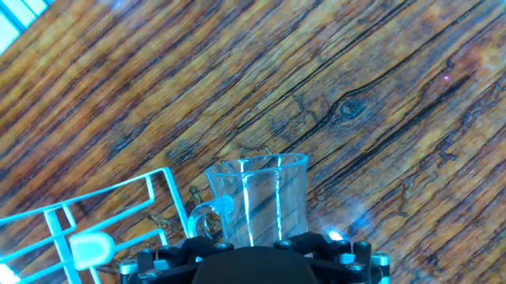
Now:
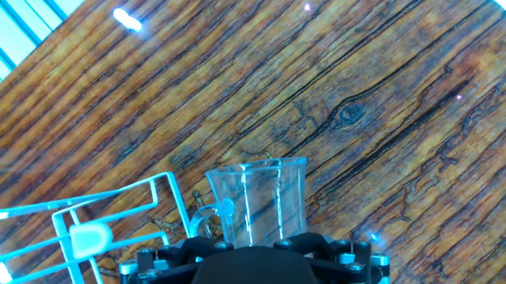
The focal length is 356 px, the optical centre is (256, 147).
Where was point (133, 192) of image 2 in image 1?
[128, 187]
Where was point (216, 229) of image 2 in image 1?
[214, 224]
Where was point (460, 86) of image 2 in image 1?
[461, 81]
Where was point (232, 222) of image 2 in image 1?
[231, 219]
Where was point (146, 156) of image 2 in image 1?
[141, 151]
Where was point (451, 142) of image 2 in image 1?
[451, 138]
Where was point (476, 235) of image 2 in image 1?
[471, 230]
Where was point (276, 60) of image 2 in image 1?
[275, 51]
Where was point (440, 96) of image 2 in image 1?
[441, 91]
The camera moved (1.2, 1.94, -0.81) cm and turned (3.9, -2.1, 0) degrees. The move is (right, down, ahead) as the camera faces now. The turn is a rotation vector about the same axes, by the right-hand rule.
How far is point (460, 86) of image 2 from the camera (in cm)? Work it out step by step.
In image 1: (461, 81)
Lens distortion: small
With the camera's turn undone = (461, 81) rotated by (-3.9, 2.1, 0) degrees = (477, 105)
Disparity in y = 105 - 86 = 19 px
Pixels from centre = 105 - 147 = -42 px
Depth = (focal length * move down - pixels from centre * move ahead) / disparity = (356 * 1.94 - (-42) * (-0.81)) / 19 = (690.64 - 34.02) / 19 = 656.62 / 19 = 34.6 cm
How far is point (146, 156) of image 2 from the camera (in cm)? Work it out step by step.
In image 1: (141, 151)
Lens distortion: small
With the camera's turn undone = (141, 151) rotated by (-3.9, 2.1, 0) degrees = (155, 175)
Disparity in y = 175 - 156 = 19 px
Pixels from centre = 175 - 147 = 28 px
Depth = (focal length * move down - pixels from centre * move ahead) / disparity = (356 * 1.94 - 28 * (-0.81)) / 19 = (690.64 - (-22.68)) / 19 = 713.32 / 19 = 37.5 cm
